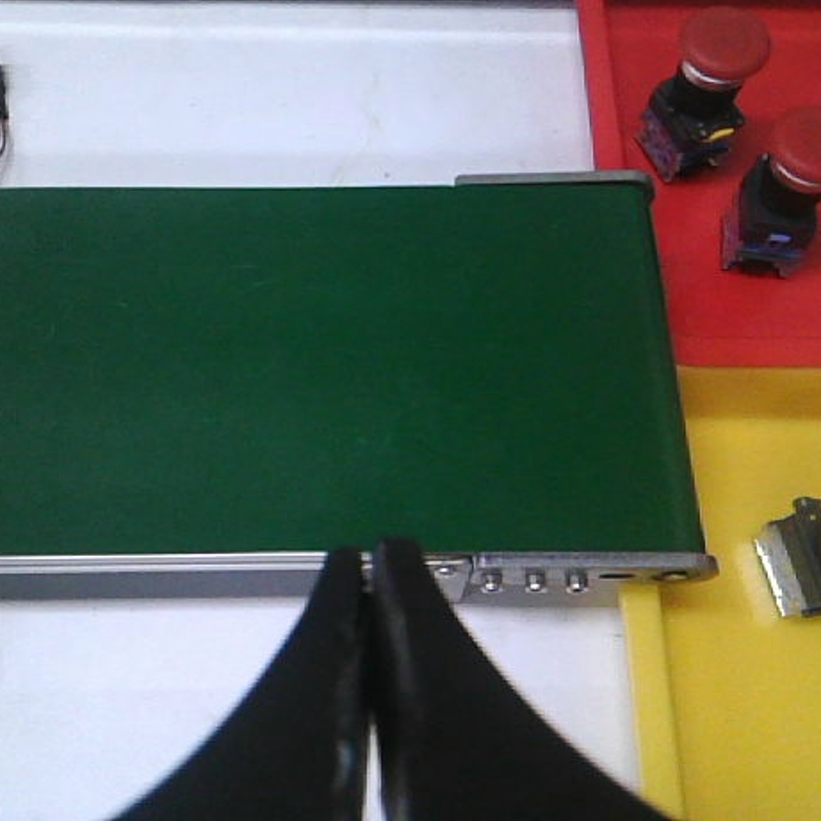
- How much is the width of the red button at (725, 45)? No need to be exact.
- Around 0.04 metres, I'd say.
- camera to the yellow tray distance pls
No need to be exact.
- It's about 0.33 metres away.
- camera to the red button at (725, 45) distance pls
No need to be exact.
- 0.37 metres, roughly.
